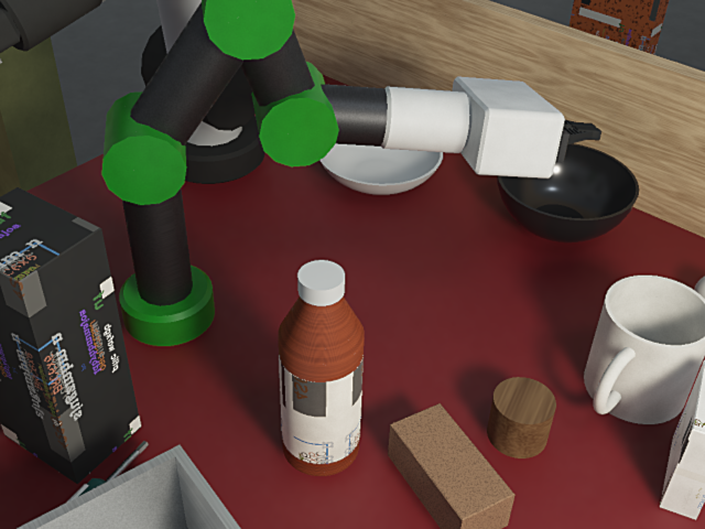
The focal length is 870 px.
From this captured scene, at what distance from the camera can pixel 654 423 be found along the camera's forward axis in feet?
2.257

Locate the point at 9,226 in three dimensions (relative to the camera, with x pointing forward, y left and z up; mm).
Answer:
(547, 217, 24)

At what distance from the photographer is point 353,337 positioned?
57.3 cm

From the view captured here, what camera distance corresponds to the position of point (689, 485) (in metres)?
0.603

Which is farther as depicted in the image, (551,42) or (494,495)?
(551,42)

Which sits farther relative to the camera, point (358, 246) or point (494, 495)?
point (358, 246)

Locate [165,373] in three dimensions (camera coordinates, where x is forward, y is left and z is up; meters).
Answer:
(0.717, 0.154, -0.090)

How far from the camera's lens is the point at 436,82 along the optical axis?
1.011m

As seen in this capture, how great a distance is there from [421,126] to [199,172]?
0.324 metres

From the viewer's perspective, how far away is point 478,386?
71.5 centimetres

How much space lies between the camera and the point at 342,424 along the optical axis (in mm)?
611

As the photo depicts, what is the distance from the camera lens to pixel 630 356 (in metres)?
0.643

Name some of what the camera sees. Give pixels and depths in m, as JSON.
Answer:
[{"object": "box", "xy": [61, 339], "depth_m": 0.556}, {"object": "bowl", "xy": [573, 196], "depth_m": 0.914}, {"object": "bottle", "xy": [321, 374], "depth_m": 0.572}]

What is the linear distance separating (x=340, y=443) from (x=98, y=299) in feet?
0.650

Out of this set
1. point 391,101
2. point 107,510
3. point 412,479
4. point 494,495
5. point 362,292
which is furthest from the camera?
point 362,292

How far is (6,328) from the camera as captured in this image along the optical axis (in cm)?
55.3

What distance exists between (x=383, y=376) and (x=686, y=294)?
0.824ft

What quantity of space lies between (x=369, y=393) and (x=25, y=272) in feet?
0.984
